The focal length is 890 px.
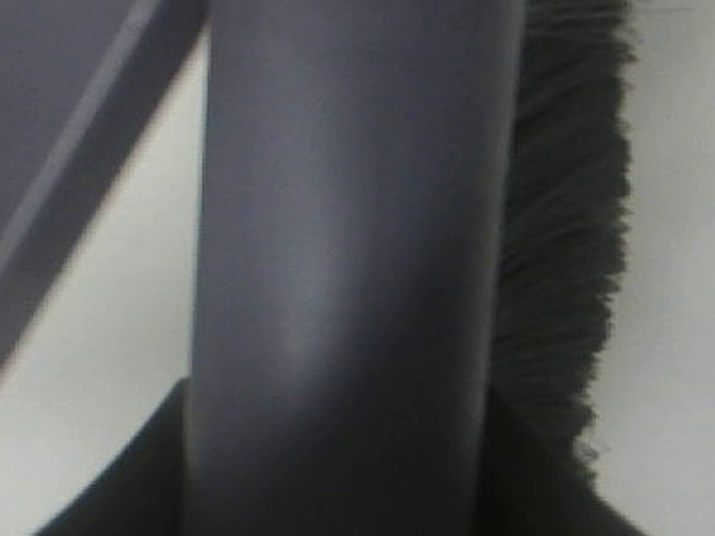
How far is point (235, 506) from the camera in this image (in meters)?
0.09

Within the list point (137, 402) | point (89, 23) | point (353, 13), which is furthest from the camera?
point (137, 402)

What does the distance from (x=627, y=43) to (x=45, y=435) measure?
127 mm

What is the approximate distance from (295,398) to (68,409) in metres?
0.09

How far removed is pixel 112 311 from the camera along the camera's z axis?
0.530 ft

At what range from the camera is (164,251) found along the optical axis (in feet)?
0.52

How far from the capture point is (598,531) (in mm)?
83

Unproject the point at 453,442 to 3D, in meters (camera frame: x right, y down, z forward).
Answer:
(0.010, 0.018, 0.095)

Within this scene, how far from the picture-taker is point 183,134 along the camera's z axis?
0.502ft

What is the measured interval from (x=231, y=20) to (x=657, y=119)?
0.10 m

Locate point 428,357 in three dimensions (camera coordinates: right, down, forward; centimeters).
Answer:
(0.7, 0.9, 9.1)

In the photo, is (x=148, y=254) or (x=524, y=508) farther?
(x=148, y=254)

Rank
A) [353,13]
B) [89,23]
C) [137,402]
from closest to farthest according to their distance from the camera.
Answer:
[353,13], [89,23], [137,402]

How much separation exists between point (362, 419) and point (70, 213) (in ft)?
0.29

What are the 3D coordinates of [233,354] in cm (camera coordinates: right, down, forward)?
(-1.3, 0.9, 9.0)

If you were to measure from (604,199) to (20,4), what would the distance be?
4.19 inches

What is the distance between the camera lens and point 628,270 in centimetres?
16.6

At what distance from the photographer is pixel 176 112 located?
0.498ft

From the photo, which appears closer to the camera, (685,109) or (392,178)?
(392,178)

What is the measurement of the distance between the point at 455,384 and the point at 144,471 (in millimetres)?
33

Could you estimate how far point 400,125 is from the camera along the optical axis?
0.09 meters

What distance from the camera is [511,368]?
0.17 meters

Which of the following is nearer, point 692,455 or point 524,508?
point 524,508
